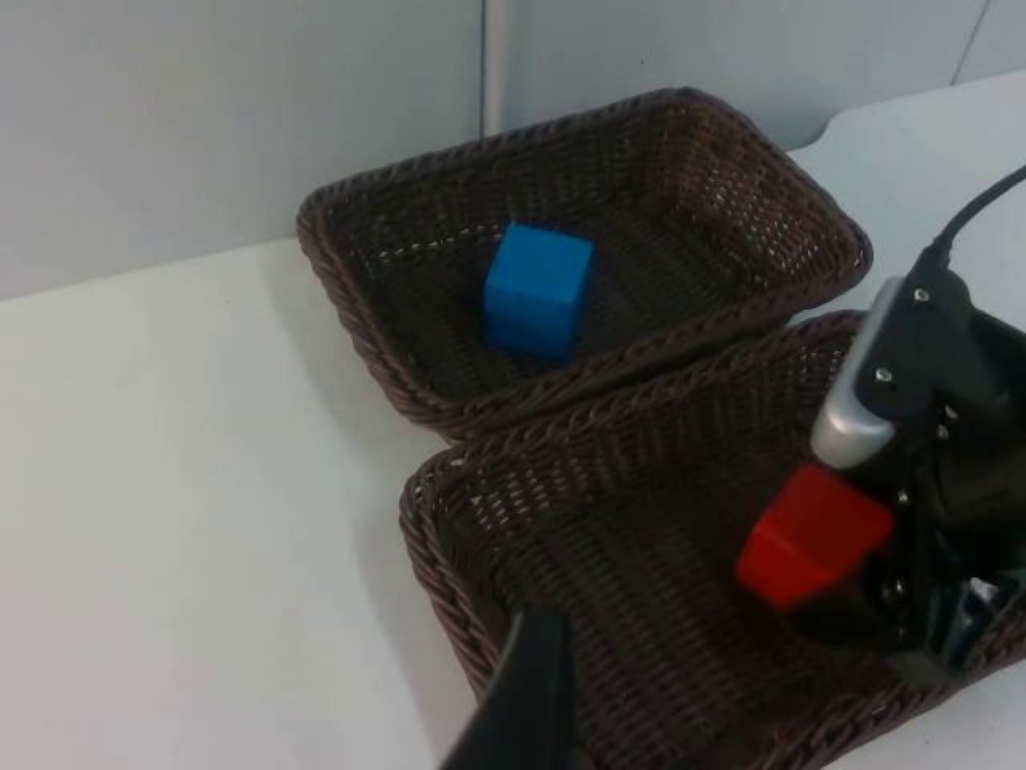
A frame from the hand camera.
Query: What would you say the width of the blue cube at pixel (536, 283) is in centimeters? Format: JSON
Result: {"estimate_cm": 5.4}
